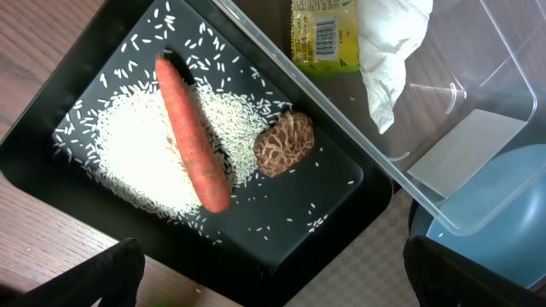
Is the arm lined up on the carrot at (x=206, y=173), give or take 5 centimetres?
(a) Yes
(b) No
(b)
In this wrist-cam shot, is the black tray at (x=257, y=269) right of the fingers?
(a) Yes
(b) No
(b)
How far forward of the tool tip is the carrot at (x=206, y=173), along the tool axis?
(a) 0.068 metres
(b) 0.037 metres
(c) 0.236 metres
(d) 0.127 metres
(d)
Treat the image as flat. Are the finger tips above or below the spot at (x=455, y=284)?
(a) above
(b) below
(a)
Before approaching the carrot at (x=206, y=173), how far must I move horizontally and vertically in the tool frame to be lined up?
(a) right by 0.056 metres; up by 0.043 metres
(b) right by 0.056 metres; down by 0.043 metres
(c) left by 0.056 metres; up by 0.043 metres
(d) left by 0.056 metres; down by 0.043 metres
(d)
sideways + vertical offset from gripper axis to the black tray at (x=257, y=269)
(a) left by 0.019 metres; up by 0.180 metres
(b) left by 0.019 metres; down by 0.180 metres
(b)
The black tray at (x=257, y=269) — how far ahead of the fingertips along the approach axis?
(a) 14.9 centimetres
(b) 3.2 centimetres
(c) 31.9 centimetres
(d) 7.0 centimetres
(a)
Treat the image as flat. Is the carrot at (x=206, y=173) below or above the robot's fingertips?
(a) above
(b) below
(a)
